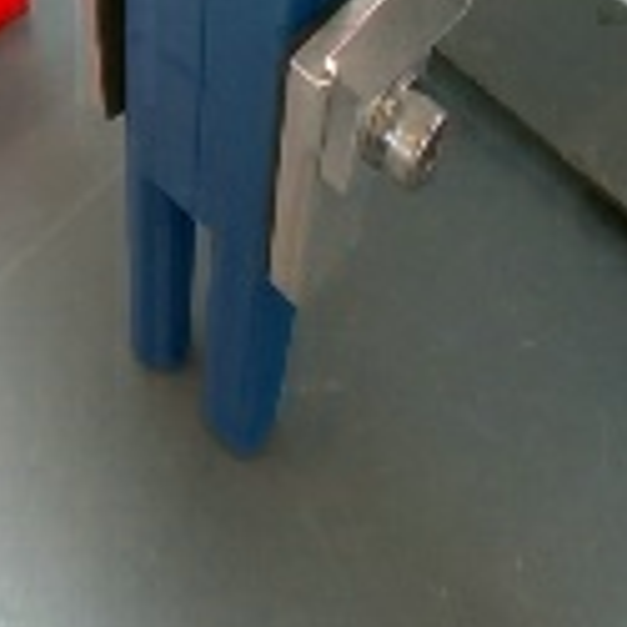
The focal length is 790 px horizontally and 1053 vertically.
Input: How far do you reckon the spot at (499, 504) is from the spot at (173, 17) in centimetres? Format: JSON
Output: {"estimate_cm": 11.6}
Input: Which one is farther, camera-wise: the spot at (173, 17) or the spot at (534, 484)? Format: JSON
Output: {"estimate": "spot at (534, 484)"}
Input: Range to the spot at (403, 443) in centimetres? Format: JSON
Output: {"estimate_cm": 19.3}
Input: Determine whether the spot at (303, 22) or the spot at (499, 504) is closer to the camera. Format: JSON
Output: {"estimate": "spot at (303, 22)"}
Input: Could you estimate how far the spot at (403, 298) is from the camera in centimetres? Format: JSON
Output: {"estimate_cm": 21.3}
